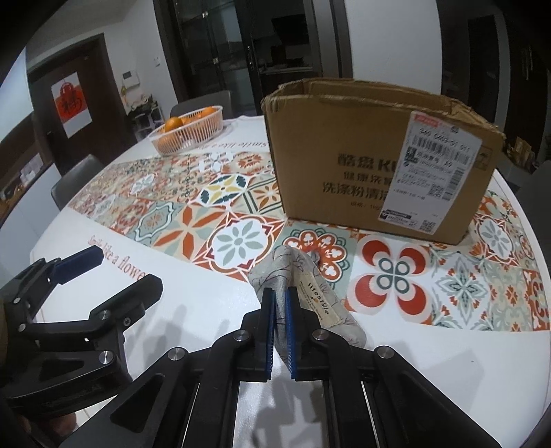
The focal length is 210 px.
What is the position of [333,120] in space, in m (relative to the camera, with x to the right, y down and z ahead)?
(0.046, -0.098, 0.155)

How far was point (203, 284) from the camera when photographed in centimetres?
22.2

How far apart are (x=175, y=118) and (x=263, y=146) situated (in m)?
0.37

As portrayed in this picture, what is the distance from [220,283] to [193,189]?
22.4cm

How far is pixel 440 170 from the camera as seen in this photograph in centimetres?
14.5

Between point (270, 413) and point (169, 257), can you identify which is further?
point (169, 257)

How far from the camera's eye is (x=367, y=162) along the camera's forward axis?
0.567 ft

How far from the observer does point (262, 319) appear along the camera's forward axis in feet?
0.29

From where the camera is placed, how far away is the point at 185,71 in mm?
1395

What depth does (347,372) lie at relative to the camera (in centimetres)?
5.5

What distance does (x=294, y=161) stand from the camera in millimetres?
200

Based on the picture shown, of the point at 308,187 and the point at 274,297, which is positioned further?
the point at 308,187

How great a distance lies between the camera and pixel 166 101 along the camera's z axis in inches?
62.99

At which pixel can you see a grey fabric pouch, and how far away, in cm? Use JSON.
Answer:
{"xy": [293, 272], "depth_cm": 12.9}

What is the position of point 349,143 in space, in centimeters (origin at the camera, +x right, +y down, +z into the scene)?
(6.2, -8.2, 16.6)

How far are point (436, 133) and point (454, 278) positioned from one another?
15.4cm

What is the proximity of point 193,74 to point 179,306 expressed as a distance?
6.928ft

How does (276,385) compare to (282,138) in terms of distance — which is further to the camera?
(282,138)

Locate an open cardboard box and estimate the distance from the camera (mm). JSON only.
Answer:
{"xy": [379, 162], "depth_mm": 168}
